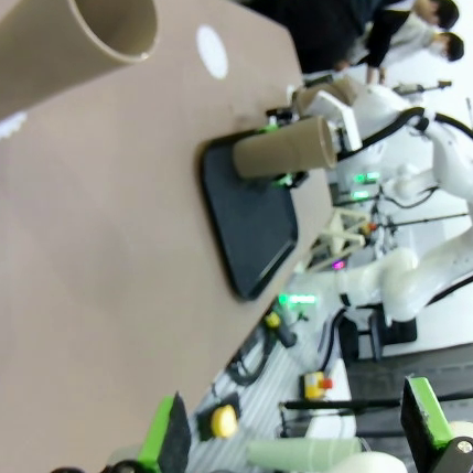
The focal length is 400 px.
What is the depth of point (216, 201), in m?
0.595
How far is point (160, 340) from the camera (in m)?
0.447
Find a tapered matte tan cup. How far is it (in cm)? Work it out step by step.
Location: (299, 147)
Edges: (233, 155), (332, 141)
Apparent size = √((332 - 233)² + (155 - 141)²) = 100 px
Physical size ≈ 16.7 cm
Distance from the camera = focal length · physical size / apparent size = 400 · 16.7 / 100 = 66.8 cm
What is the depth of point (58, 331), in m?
0.320
